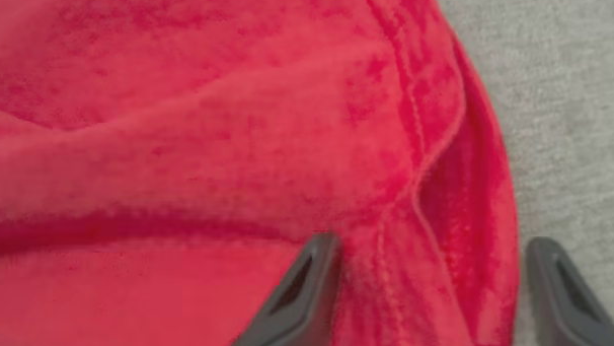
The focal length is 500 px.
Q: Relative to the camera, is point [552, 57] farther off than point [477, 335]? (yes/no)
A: Yes
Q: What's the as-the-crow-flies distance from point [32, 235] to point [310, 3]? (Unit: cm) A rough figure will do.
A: 8
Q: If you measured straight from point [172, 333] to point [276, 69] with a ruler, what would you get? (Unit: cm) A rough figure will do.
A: 6
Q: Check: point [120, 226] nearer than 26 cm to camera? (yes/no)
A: Yes
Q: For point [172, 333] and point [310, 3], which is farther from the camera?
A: point [310, 3]
